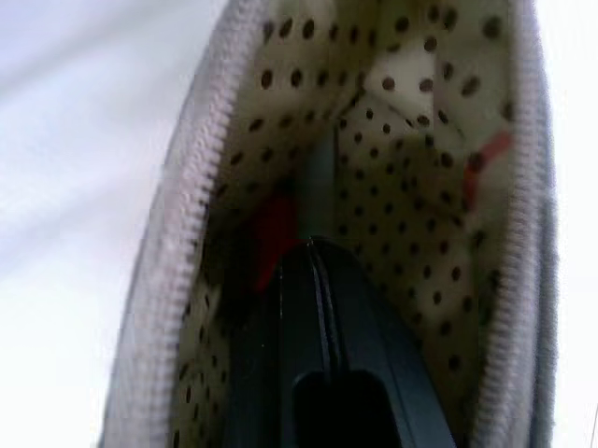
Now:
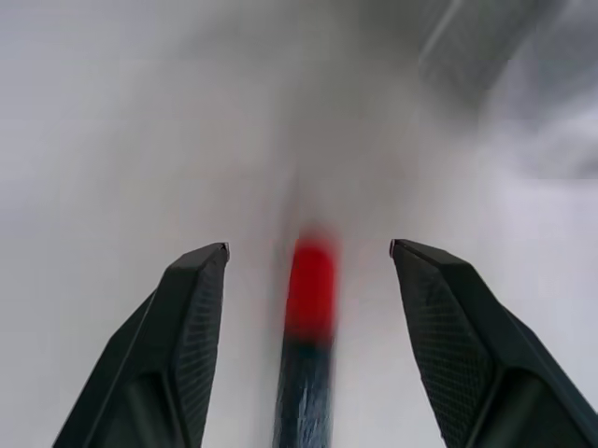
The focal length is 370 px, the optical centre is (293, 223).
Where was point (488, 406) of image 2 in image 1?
on the gripper
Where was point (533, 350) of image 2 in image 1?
on the gripper
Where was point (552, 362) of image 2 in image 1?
on the gripper
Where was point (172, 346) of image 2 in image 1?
on the gripper
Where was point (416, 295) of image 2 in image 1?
on the gripper
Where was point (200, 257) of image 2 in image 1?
on the gripper
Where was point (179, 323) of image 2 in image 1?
on the gripper
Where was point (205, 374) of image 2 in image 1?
on the gripper
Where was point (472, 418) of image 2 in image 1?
on the gripper
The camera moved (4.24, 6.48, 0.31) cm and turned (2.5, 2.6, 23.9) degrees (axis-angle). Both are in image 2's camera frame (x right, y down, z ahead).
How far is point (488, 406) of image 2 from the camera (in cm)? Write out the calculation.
In image 1: it moves with the camera, so can't triangulate
Depth ≈ 5.8 cm
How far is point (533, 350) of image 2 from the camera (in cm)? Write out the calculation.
In image 1: it moves with the camera, so can't triangulate
Depth ≈ 5.8 cm
